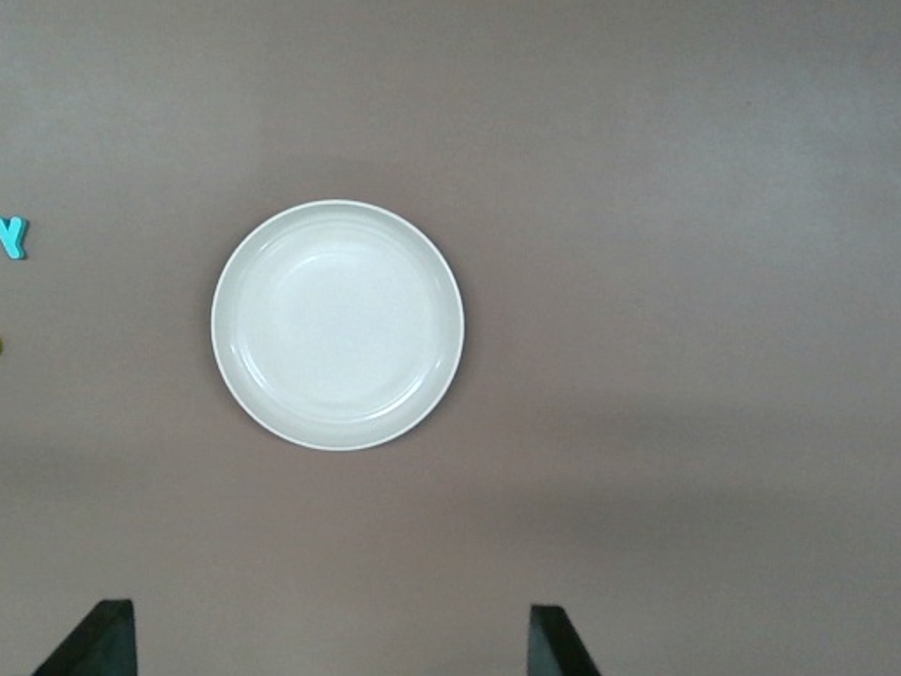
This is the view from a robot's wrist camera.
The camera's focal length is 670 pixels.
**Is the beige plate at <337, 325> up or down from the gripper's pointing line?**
up

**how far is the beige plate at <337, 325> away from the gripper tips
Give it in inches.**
15.7

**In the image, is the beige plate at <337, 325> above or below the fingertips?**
above

